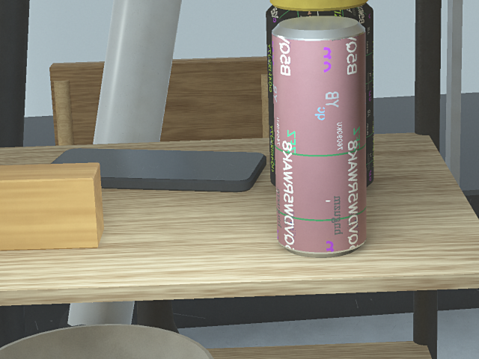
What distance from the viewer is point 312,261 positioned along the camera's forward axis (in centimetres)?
74.9

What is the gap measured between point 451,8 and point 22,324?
3039 millimetres

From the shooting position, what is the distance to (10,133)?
1292mm

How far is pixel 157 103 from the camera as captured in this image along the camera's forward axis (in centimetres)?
115.9

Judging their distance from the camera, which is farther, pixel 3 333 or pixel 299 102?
pixel 3 333

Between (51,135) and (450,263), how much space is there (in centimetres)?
454.0

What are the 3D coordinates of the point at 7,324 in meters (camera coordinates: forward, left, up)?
(1.367, 0.245, -0.153)

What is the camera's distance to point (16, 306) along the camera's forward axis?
137.3 centimetres

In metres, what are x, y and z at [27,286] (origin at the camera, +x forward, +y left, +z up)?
(0.727, 0.119, -0.060)

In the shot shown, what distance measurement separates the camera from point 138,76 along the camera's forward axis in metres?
1.142

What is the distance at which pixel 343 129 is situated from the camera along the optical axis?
73.0 cm

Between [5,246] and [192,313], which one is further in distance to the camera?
[192,313]

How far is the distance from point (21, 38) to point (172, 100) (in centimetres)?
112.8

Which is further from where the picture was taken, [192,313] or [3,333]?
[192,313]

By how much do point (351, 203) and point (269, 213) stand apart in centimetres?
10.0

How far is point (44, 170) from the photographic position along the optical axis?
2.586 feet

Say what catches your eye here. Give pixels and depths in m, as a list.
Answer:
- phone (171,169): 0.908 m

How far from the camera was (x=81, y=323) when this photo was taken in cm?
121.3
